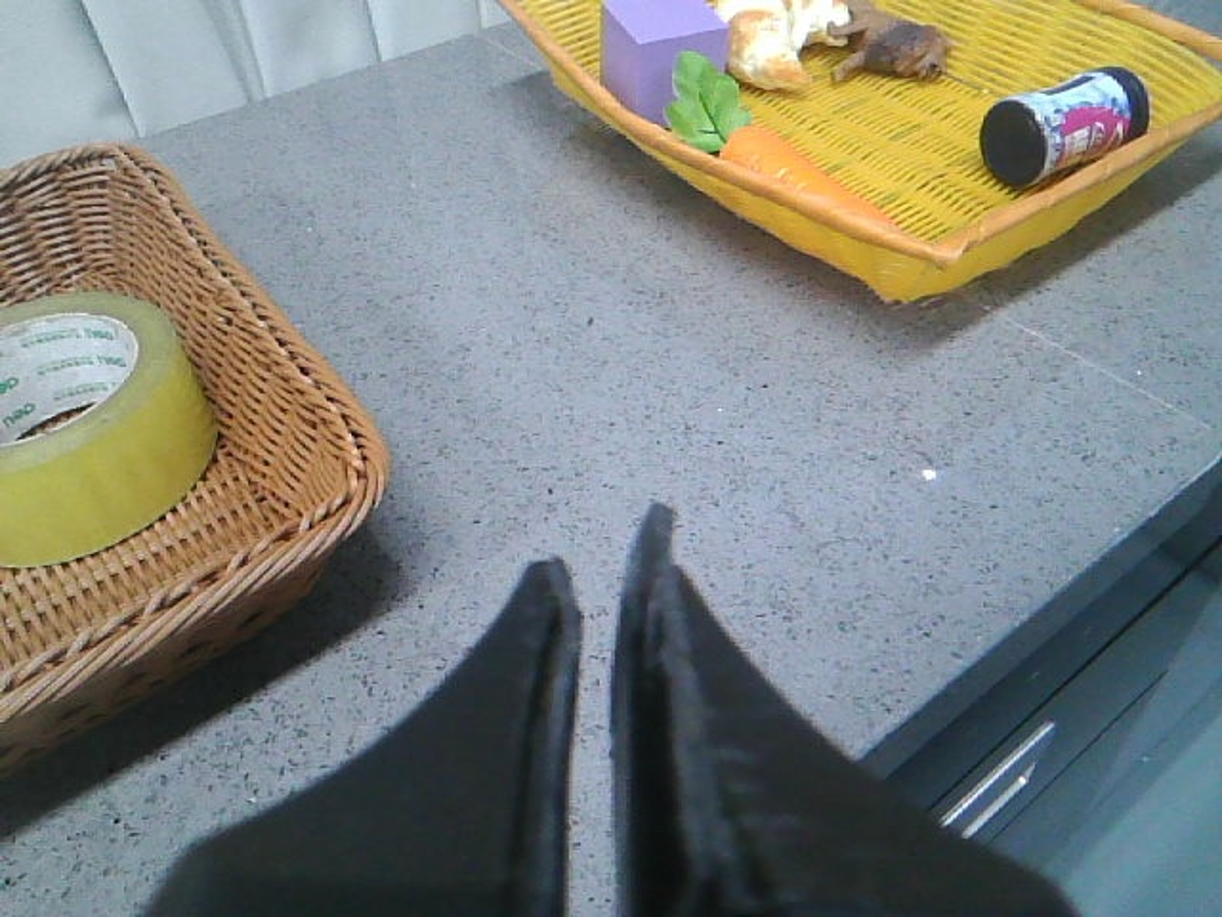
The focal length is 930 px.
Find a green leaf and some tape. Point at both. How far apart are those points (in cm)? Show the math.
Green leaf: pixel (707, 113), depth: about 54.1 cm
Tape: pixel (90, 478), depth: about 34.5 cm
Offset across the image: about 31.4 cm
Depth offset = 54.1 - 34.5 = 19.6 cm
Distance = sqrt(offset across the image^2 + depth offset^2) = sqrt(31.4^2 + 19.6^2) = 37.0 cm
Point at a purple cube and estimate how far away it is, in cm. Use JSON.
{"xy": [646, 33], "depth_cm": 55.1}
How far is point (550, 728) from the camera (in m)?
0.083
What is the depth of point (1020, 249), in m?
0.452
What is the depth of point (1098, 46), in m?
0.562
